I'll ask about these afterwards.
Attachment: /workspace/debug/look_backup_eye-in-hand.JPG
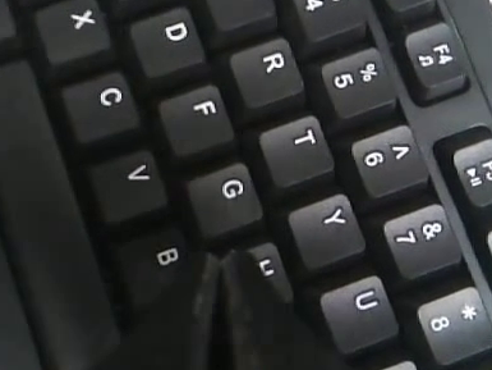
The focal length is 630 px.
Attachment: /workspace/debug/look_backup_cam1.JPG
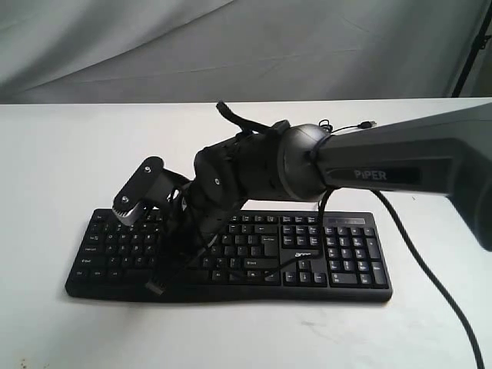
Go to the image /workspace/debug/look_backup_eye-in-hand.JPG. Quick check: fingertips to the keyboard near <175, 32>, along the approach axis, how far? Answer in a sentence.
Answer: In the gripper's forward direction, the gap from the tips to the keyboard near <175, 32> measures 43 mm.
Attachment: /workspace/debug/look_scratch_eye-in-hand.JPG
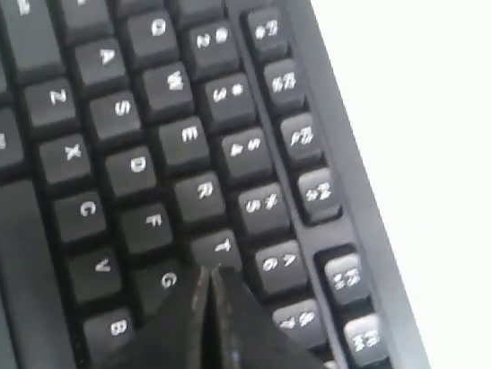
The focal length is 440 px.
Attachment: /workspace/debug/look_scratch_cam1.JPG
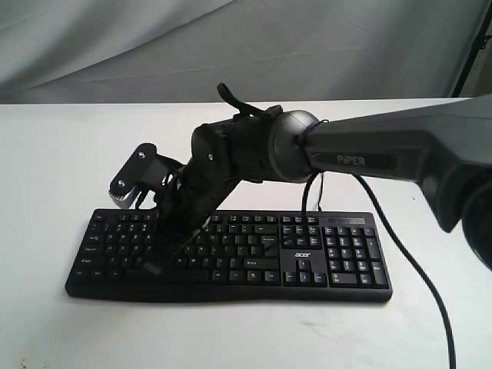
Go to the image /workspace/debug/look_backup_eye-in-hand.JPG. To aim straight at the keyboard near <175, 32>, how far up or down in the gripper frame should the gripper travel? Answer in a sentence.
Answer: Measured in the wrist cam image, the keyboard near <175, 32>'s vertical distance from the end effector's aim line is 49 mm up.
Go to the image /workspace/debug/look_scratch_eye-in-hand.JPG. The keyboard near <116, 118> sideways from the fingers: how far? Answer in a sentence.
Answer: Measured left/right from the fingertips, the keyboard near <116, 118> sits 30 mm left.
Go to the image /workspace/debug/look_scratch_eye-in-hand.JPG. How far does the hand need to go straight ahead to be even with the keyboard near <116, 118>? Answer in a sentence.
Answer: The approach-axis offset between the TCP and the keyboard near <116, 118> is 44 mm.
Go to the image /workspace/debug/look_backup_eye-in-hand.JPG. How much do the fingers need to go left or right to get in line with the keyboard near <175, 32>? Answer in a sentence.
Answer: Laterally, the keyboard near <175, 32> lies away from the gripper tips by 9 mm left.
